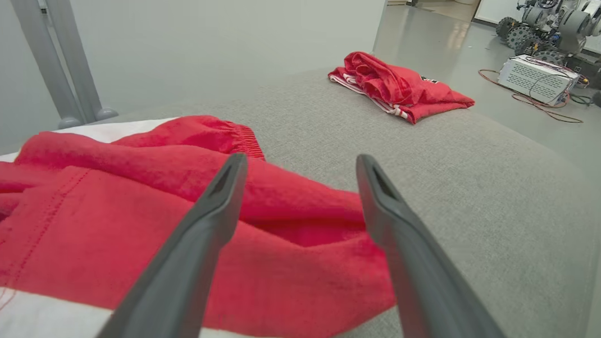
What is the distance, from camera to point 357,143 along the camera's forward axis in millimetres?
346

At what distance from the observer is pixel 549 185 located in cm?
34.9

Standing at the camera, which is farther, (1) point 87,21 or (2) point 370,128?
(1) point 87,21

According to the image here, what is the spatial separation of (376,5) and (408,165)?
2.758ft

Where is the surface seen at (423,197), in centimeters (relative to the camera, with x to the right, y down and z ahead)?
(12.7, 2.9, 28.8)

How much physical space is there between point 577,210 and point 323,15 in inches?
29.48

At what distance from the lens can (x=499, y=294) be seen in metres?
0.226

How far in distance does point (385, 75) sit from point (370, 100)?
0.153 ft

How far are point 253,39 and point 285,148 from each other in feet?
1.650

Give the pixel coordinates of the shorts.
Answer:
[99,225]

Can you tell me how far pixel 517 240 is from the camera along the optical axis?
27.1 centimetres

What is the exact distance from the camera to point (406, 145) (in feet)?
1.185

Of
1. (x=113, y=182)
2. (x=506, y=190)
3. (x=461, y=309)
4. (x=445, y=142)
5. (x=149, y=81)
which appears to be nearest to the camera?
(x=461, y=309)

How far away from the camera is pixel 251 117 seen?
365 millimetres

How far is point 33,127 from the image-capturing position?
487 millimetres

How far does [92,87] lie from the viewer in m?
0.518

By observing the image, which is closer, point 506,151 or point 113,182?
point 113,182

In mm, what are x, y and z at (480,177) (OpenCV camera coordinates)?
(217, 10, 334)
